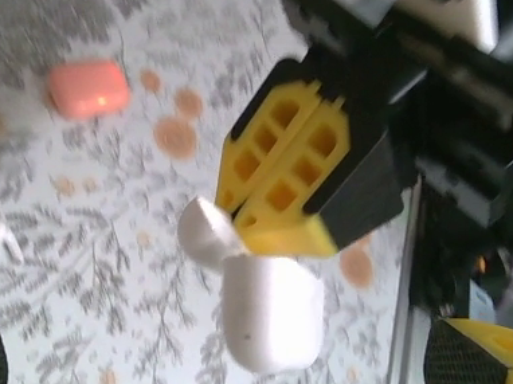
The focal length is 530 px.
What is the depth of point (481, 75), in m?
0.15
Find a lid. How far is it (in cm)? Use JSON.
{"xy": [207, 235], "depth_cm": 15.6}
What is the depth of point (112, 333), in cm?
33.7
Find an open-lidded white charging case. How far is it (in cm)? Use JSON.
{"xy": [273, 298], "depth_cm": 14.0}
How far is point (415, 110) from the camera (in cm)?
17.1
